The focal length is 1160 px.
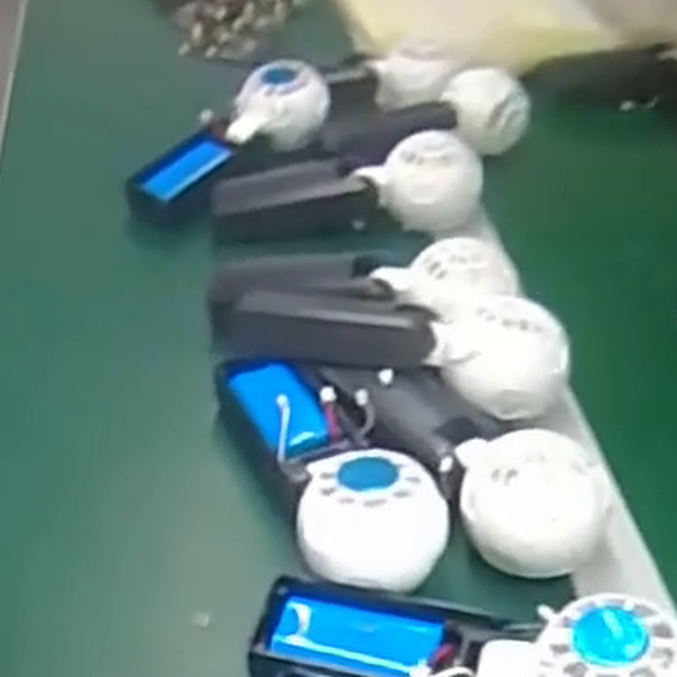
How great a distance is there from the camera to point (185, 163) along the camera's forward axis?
2.497 feet

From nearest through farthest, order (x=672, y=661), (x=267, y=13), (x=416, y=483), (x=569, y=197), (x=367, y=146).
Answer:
(x=672, y=661), (x=416, y=483), (x=367, y=146), (x=569, y=197), (x=267, y=13)

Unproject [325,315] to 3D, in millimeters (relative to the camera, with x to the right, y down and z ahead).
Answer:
(-7, -12, 605)

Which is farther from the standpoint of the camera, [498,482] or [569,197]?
[569,197]

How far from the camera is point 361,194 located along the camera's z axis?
741 mm

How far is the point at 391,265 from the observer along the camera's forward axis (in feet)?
2.133

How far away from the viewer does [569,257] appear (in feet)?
2.878

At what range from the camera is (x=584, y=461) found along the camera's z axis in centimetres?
51.9

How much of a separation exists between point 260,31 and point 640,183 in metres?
0.340

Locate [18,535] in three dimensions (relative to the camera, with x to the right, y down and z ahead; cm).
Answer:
(-22.5, 13.9, 81.2)

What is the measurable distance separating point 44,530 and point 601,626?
460 mm

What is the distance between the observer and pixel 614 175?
0.890 m

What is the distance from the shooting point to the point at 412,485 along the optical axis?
0.499 metres

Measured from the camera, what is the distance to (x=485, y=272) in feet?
2.100

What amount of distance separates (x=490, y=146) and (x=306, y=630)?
441 millimetres

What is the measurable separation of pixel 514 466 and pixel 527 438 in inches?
0.54

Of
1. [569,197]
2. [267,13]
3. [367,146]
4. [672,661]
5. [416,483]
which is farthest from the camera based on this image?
[267,13]

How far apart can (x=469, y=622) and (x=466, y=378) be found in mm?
139

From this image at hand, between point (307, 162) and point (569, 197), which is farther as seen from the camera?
point (569, 197)

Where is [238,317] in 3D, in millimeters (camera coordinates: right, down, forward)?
(-54, -11, 621)

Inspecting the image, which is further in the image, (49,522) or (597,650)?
(49,522)

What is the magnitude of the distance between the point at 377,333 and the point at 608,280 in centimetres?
33.7

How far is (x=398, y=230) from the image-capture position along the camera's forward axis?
0.744m
